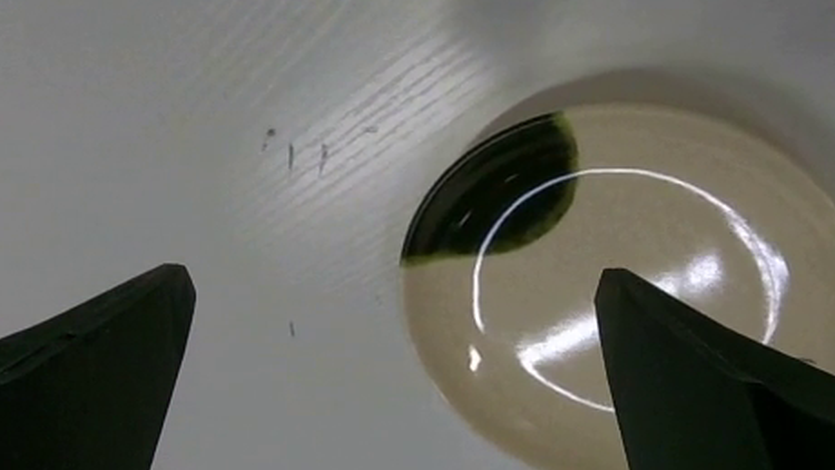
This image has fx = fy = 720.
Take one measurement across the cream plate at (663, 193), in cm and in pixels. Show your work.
Real size ≈ 15.2 cm
Opposite edges: (429, 371), (821, 191)
Size in the image = √((821 − 429)² + (371 − 191)²) = 431 px
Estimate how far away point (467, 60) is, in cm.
23.0
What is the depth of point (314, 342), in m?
0.302
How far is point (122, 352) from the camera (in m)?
0.116
